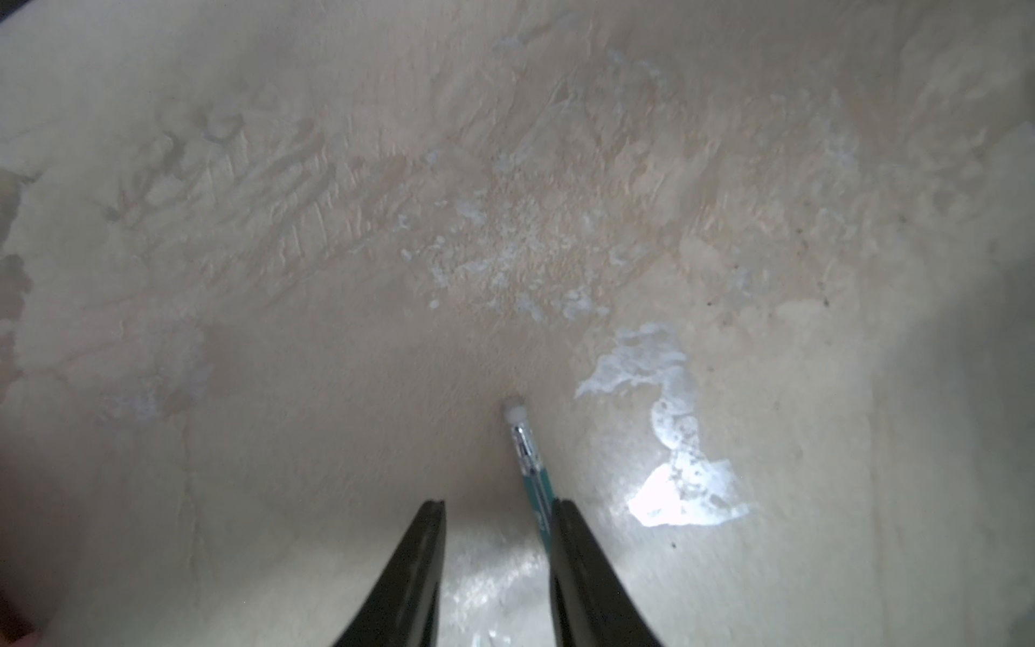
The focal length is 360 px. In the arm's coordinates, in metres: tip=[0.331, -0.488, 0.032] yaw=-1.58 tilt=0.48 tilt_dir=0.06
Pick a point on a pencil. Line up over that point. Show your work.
Pencil: at (529, 453)
Where the gripper would land: (505, 511)
Error right in the image ≈ 0.006 m
Error up in the image ≈ 0.015 m
Image right, in the arm's axes = (cos(yaw), sin(yaw)) = (cos(-1.58), sin(-1.58)) = (-0.009, -1.000)
Image up, in the arm's axes = (-sin(yaw), cos(yaw)) = (1.000, -0.009)
Move = error right × image right + error up × image up = 0.006 × (-0.009, -1.000) + 0.015 × (1.000, -0.009) = (0.015, -0.006) m
Target = tip + move = (0.331, -0.488) + (0.015, -0.006) = (0.346, -0.494) m
Length of the move = √(0.015² + (-0.006)²) = 0.016 m
Lined up before moving (within 0.02 m)? 0.016 < 0.02, so yes
